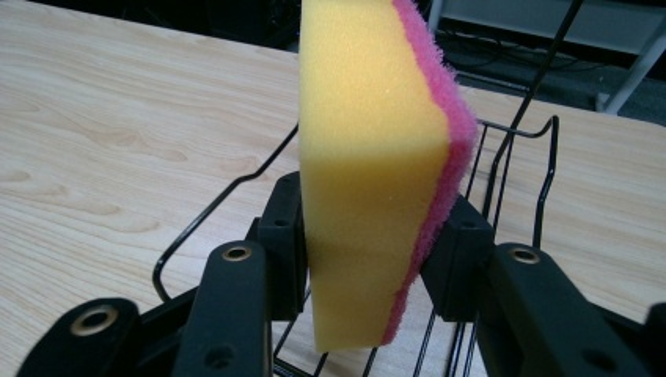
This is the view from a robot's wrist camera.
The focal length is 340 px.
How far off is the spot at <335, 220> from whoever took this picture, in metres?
0.063
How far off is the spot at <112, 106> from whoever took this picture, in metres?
0.304
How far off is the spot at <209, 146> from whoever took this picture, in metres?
0.267
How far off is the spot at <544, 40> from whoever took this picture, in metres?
1.589
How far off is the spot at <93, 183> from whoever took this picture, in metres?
0.243
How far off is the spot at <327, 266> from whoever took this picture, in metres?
0.076
